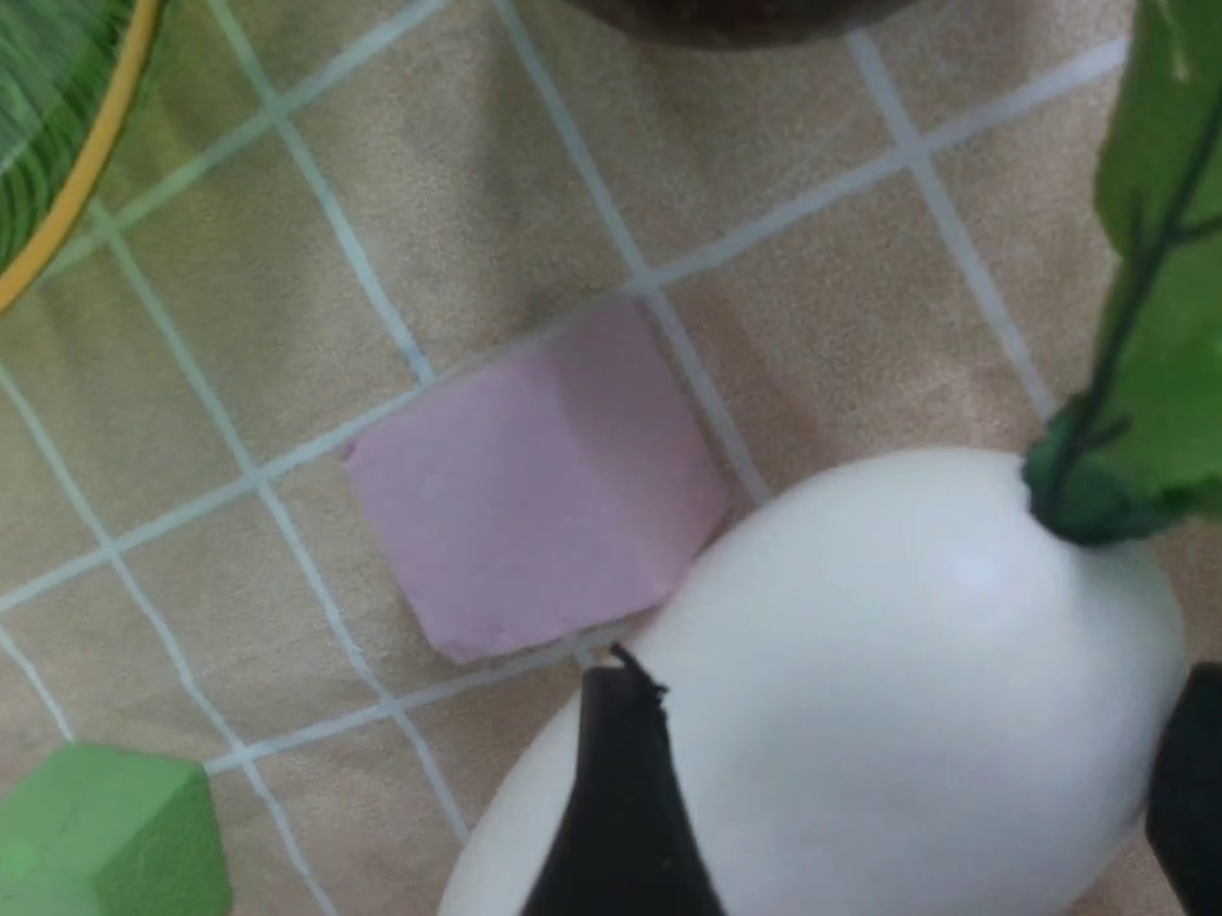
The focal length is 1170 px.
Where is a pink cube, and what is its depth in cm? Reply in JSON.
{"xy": [537, 485], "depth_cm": 14.4}
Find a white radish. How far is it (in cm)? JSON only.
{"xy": [917, 592], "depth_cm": 11.9}
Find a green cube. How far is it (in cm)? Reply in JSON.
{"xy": [95, 830], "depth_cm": 22.8}
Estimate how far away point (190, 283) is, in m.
0.202
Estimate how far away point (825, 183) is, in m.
0.151
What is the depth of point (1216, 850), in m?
0.108
